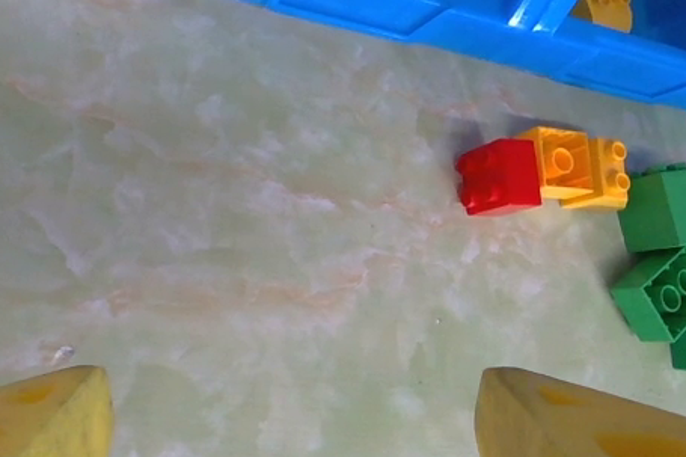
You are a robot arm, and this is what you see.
Horizontally, the gripper falls on this side of the green lego @ (x=667, y=291) in the photo: left
the on-screen vertical direction for getting the green lego @ (x=667, y=291) to the red lego @ (x=499, y=171) is up
The gripper backs away from the red lego @ (x=499, y=171) by moving to the left.
